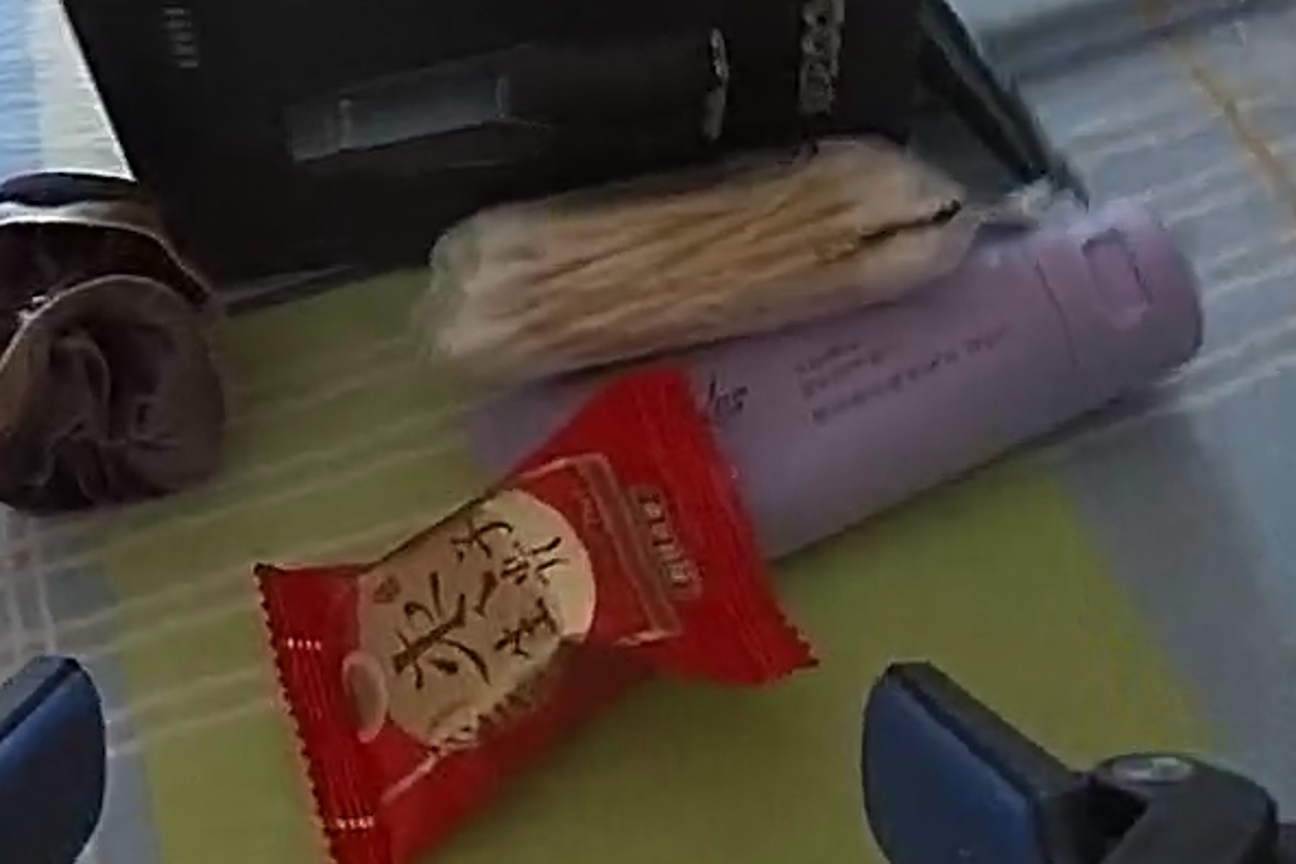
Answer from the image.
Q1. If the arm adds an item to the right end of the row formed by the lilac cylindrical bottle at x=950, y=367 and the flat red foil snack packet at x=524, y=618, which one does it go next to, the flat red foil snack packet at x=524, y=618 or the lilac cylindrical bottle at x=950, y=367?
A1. the lilac cylindrical bottle

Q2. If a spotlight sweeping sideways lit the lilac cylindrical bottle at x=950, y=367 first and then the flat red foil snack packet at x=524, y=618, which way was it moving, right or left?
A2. left

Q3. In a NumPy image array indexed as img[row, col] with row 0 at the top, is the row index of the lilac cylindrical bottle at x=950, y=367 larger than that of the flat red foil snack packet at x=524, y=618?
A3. no

